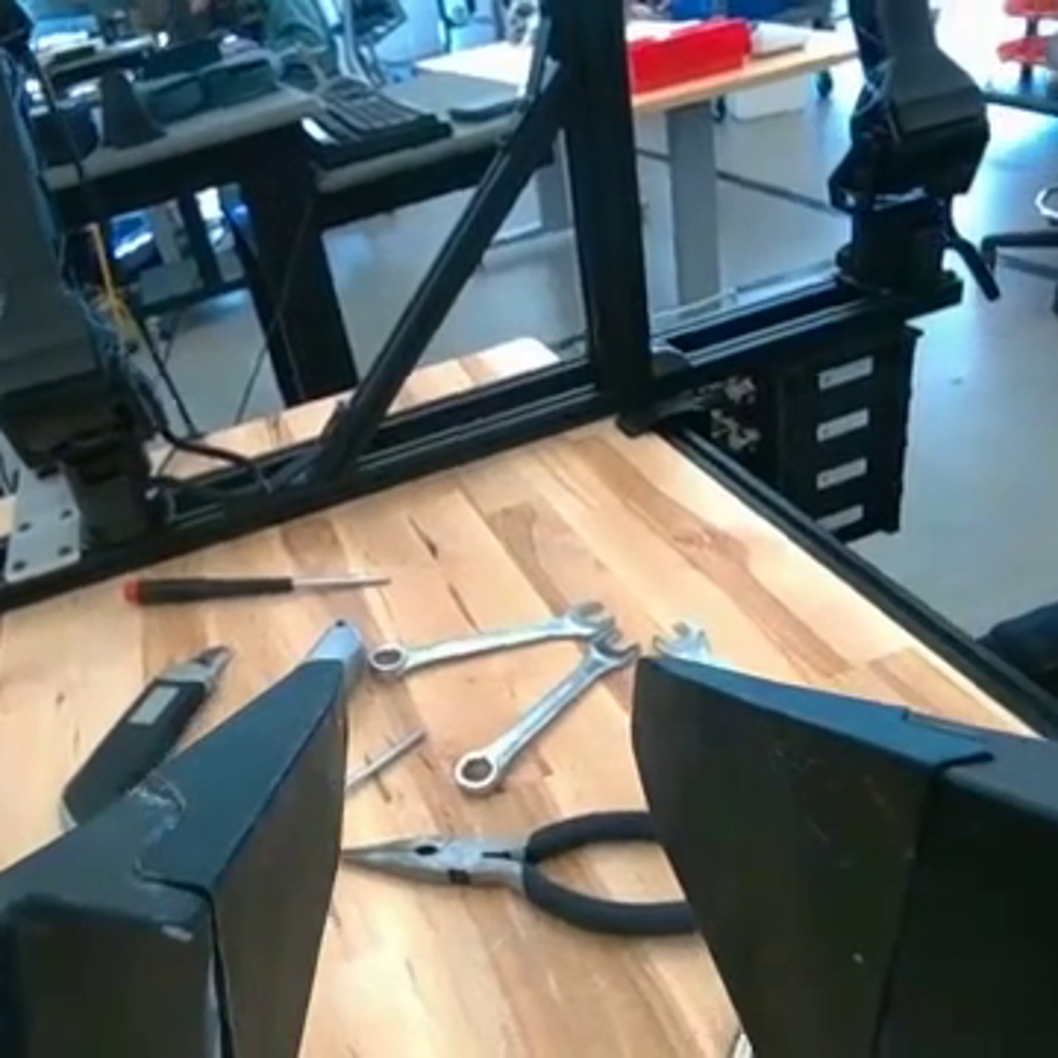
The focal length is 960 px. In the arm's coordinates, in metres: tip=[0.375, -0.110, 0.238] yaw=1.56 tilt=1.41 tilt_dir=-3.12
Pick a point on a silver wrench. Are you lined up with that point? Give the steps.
Silver wrench: at (480, 774)
Where the gripper would land, going straight down: below the image
Offset right in the image ≈ -0.034 m
Offset up in the image ≈ 0.237 m
Image right, in the arm's axes = (cos(yaw), sin(yaw)) = (cos(1.56), sin(1.56)) = (0.011, 1.000)
Image up, in the arm's axes = (-sin(yaw), cos(yaw)) = (-1.000, 0.011)
Move = offset right × image right + offset up × image up = -0.034 × (0.011, 1.000) + 0.237 × (-1.000, 0.011) = (-0.237, -0.031) m
Target = tip + move = (0.375, -0.110) + (-0.237, -0.031) = (0.138, -0.141) m
Length of the move = √((-0.237)² + (-0.031)²) = 0.239 m
Lined up (within 0.02 m)? 0.239 ≥ 0.02, so no
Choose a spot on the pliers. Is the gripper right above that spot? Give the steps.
Pliers: at (465, 862)
Where the gripper would land, going straight down: below the image
Offset right in the image ≈ -0.041 m
Offset up in the image ≈ 0.183 m
Image right, in the arm's axes = (cos(yaw), sin(yaw)) = (cos(1.56), sin(1.56)) = (0.011, 1.000)
Image up, in the arm's axes = (-sin(yaw), cos(yaw)) = (-1.000, 0.011)
Move = offset right × image right + offset up × image up = -0.041 × (0.011, 1.000) + 0.183 × (-1.000, 0.011) = (-0.183, -0.039) m
Target = tip + move = (0.375, -0.110) + (-0.183, -0.039) = (0.192, -0.149) m
Length of the move = √((-0.183)² + (-0.039)²) = 0.187 m
Lined up (within 0.02 m)? 0.187 ≥ 0.02, so no
